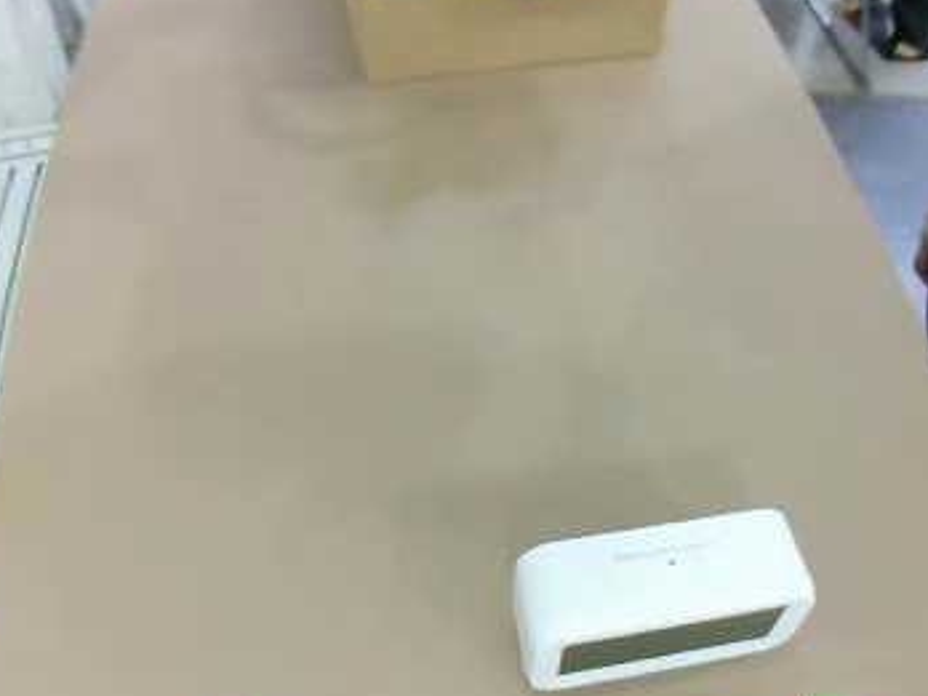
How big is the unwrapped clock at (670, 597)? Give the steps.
Physical size ≈ 13.7 cm
Endpoints: (515, 623), (809, 574)
Apparent size = √((809 − 515)² + (623 − 574)²) = 298 px
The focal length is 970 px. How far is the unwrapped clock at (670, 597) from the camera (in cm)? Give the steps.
Distance = focal length × physical size / apparent size = 970 × 13.7 / 298 = 44.6 cm
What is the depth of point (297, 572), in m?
0.50
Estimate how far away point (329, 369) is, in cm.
56.6
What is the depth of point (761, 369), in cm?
58.1
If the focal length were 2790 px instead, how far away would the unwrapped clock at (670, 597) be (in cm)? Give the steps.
Distance = focal length × physical size / apparent size = 2790 × 13.7 / 298 = 128.3 cm
